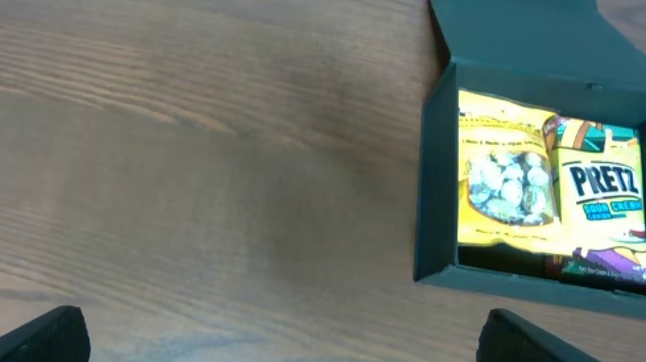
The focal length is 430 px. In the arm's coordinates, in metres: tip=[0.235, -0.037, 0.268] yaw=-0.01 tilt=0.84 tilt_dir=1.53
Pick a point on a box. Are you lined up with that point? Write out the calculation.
Box: pixel (533, 49)
Going straight down, the gripper lands at: (263, 348)
Offset right in the image ≈ 0.246 m
Offset up in the image ≈ 0.264 m
Image right, in the arm's axes = (cos(yaw), sin(yaw)) = (cos(-0.01), sin(-0.01)) = (1.000, -0.010)
Image up, in the arm's axes = (-sin(yaw), cos(yaw)) = (0.010, 1.000)
Move = offset right × image right + offset up × image up = 0.246 × (1.000, -0.010) + 0.264 × (0.010, 1.000) = (0.249, 0.262) m
New position = tip + move = (0.235, -0.037) + (0.249, 0.262) = (0.484, 0.225) m
Distance to move = √(0.249² + 0.262²) = 0.361 m
Lined up (within 0.02 m)? 0.361 ≥ 0.02, so no
